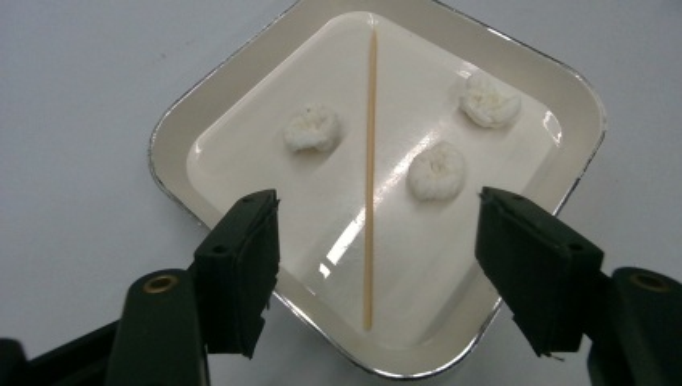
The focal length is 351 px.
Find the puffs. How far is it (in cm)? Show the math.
Location: (434, 171)
Endpoints: (409, 170), (465, 170)
Size in pixels = 465 - 409 = 56 px
Actual size ≈ 2.3 cm
Depth = focal length · actual size / size in pixels = 351 · 2.3 / 56 = 14.4 cm
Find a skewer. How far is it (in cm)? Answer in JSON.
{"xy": [370, 176], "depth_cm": 15.2}
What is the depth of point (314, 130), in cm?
14.9
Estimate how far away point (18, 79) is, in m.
0.186
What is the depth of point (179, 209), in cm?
15.2
